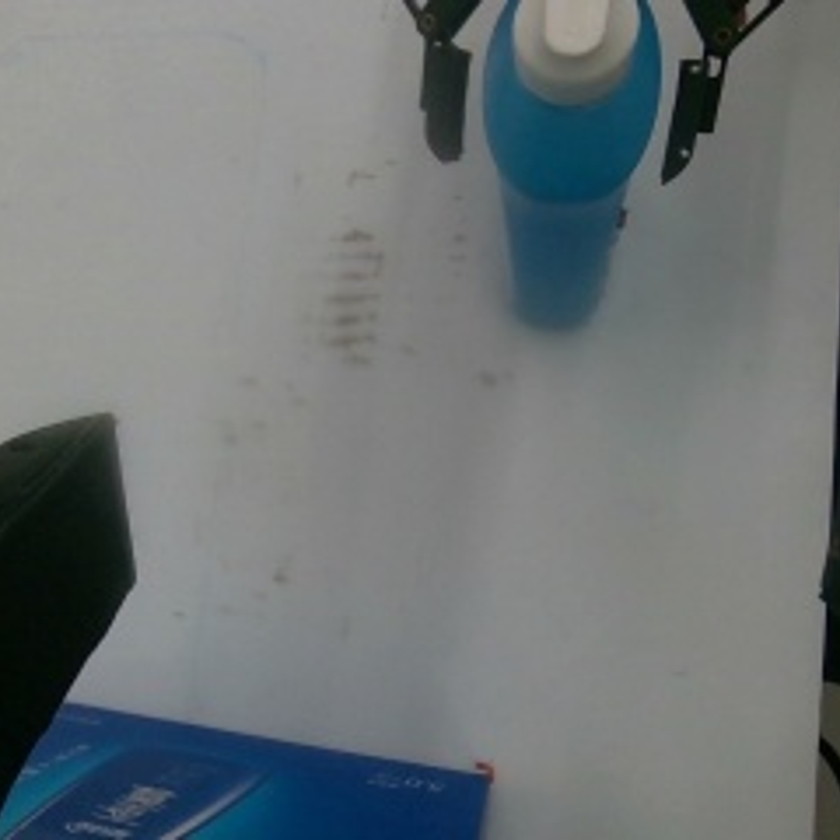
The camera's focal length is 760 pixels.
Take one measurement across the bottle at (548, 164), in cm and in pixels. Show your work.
Actual size: about 4.1 cm
Endpoints: (495, 164), (635, 164)
Apparent size = 635 - 495 = 140 px
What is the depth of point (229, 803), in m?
0.30
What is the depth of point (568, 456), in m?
0.37
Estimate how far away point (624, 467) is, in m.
0.36
